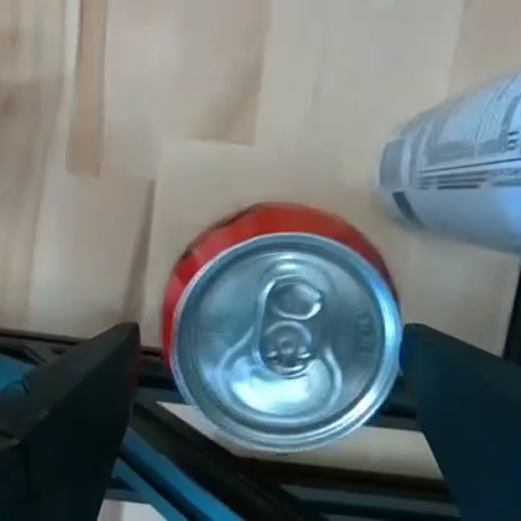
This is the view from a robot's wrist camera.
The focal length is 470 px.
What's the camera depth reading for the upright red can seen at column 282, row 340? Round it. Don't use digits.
twelve centimetres
